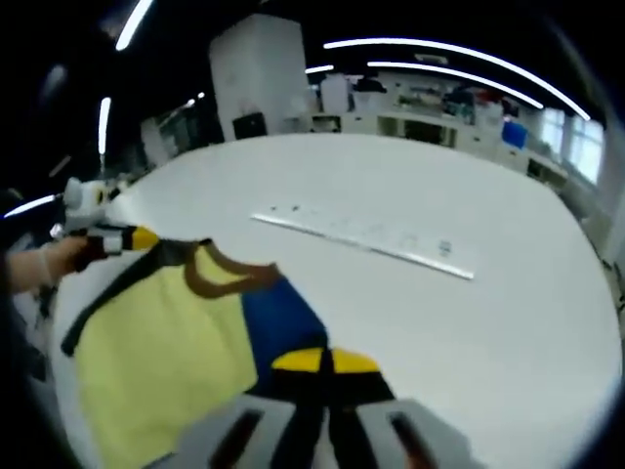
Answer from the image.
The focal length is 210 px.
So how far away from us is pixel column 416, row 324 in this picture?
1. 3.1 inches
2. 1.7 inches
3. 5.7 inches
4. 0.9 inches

3. 5.7 inches

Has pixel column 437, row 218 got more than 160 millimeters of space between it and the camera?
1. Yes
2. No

1. Yes

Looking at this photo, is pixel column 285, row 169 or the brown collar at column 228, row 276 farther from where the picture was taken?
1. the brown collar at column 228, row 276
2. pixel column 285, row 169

2. pixel column 285, row 169

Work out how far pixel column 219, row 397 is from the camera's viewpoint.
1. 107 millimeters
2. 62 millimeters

1. 107 millimeters

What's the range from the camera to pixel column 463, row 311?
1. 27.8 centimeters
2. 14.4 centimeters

2. 14.4 centimeters

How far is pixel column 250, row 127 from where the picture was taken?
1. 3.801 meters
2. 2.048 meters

2. 2.048 meters

